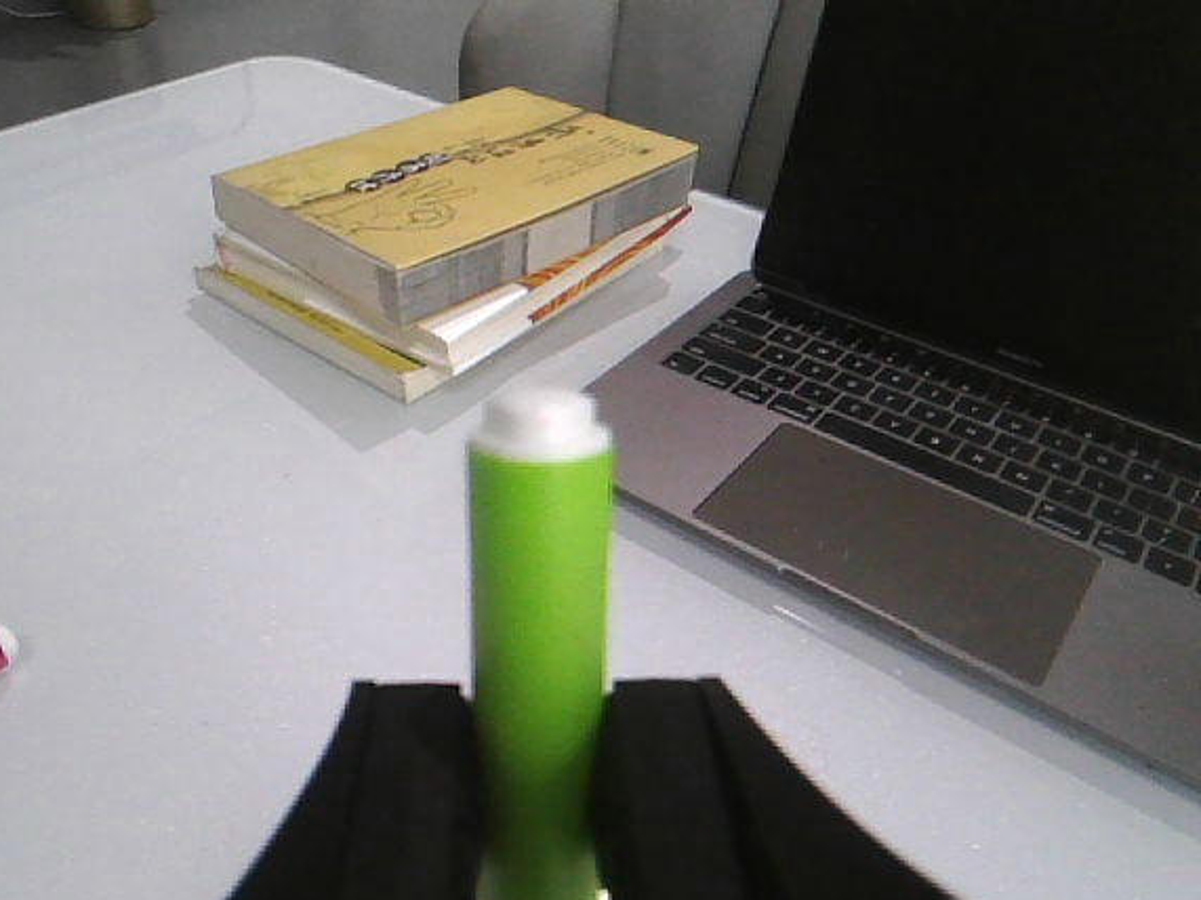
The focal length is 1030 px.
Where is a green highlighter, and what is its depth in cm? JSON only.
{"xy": [539, 461], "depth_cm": 9.3}
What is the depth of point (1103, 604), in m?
0.39
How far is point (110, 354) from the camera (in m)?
0.50
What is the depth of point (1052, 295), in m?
0.49
